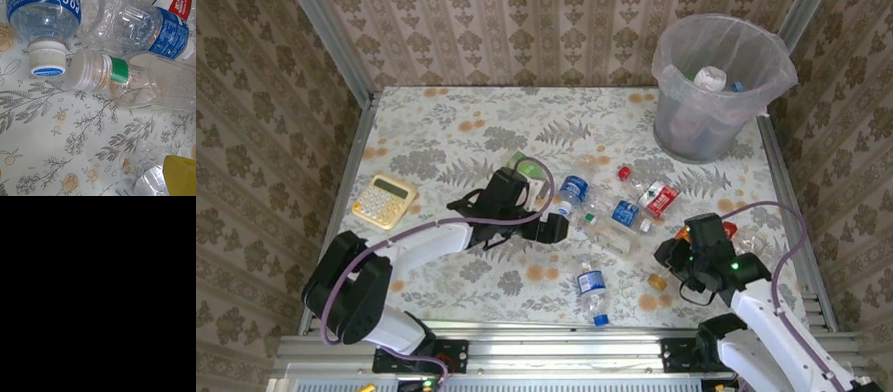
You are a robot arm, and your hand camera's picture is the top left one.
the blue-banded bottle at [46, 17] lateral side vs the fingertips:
Left
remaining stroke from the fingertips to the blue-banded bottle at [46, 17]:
7.4 cm
